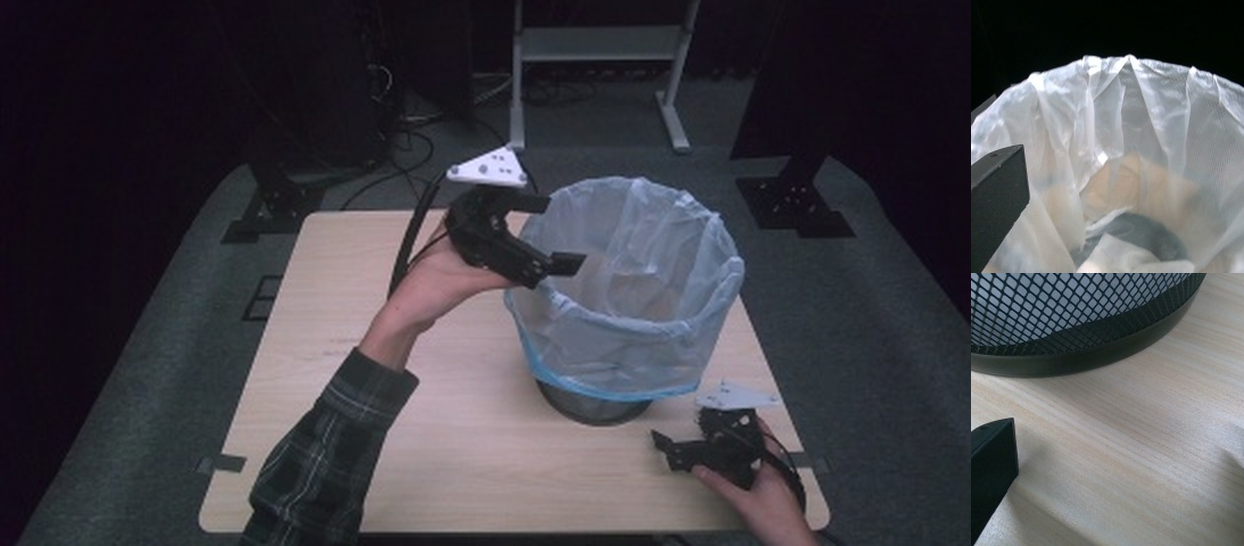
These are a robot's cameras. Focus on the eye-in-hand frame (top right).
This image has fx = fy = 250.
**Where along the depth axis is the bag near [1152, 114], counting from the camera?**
Approximately 27.1 cm.

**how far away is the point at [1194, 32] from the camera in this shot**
102.1 cm from the camera.

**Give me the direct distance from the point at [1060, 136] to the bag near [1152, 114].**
Around 10.2 cm, point to point.

